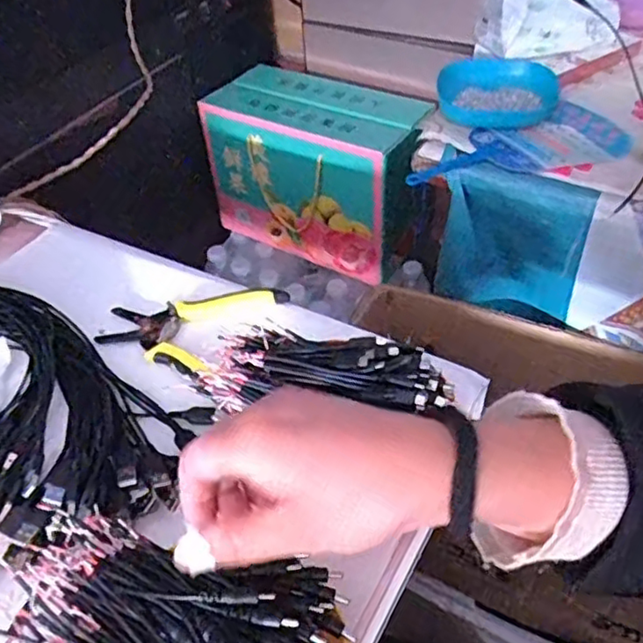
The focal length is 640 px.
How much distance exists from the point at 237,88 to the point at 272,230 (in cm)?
22.7

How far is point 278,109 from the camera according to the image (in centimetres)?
94.9

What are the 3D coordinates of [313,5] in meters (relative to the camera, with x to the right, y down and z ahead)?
(-0.013, -0.485, 0.985)

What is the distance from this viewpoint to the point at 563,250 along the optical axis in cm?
70.4

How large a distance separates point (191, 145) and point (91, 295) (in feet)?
1.585

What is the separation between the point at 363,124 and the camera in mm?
920

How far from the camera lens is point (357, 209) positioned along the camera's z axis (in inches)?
36.82

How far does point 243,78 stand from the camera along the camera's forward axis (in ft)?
3.320

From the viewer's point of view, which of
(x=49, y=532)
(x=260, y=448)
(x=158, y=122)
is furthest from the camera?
(x=158, y=122)

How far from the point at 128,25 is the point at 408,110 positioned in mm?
389

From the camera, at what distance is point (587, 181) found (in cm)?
65.8

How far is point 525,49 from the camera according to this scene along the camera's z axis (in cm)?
79.7

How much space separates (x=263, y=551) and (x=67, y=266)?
461 millimetres

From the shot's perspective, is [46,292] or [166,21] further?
[166,21]

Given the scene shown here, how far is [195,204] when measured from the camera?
3.506 feet

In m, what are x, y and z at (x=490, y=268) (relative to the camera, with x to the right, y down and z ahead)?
(0.209, -0.066, 0.791)

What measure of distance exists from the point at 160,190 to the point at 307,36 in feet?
1.108

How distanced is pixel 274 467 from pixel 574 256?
1.757 ft

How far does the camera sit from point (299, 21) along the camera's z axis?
99.3 centimetres

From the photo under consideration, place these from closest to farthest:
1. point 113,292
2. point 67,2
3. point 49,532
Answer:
point 49,532 → point 113,292 → point 67,2

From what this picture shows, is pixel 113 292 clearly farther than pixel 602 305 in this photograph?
No

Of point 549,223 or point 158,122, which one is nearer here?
point 549,223

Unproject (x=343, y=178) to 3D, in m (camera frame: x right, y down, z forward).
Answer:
(0.032, -0.202, 0.909)
